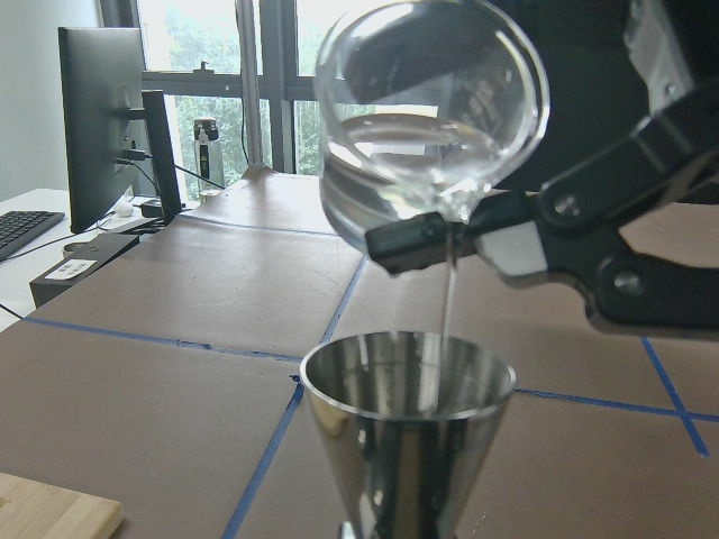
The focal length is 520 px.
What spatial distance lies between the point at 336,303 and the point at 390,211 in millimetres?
537

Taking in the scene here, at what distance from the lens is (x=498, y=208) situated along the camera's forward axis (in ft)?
0.605

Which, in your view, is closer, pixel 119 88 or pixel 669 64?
pixel 669 64

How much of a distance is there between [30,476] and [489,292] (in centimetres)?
60.3

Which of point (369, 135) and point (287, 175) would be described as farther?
point (287, 175)

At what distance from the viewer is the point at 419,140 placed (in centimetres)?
19.7

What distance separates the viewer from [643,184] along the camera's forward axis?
15.9 cm

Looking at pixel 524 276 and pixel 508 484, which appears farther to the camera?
pixel 508 484

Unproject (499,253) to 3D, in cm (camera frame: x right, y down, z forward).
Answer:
(4.9, -0.7, 18.3)

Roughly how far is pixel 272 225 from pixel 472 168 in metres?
0.867

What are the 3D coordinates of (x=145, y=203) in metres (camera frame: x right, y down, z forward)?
(-0.546, -0.175, 1.330)

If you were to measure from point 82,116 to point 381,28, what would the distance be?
79.0 centimetres

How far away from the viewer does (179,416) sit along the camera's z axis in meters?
0.524

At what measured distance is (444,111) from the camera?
0.639ft

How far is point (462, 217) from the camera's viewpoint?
189 millimetres

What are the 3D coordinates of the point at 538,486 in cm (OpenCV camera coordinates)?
(15.5, 18.6, 45.2)

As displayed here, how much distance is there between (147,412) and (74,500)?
0.418ft

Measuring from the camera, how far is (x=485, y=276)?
2.735ft

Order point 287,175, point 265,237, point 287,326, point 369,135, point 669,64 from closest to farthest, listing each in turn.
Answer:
point 669,64 → point 369,135 → point 287,326 → point 265,237 → point 287,175

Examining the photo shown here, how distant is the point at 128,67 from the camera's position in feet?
3.494

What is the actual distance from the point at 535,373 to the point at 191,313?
1.465 feet

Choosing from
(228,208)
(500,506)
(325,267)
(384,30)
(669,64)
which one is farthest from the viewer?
(228,208)

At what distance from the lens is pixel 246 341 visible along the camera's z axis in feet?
2.134
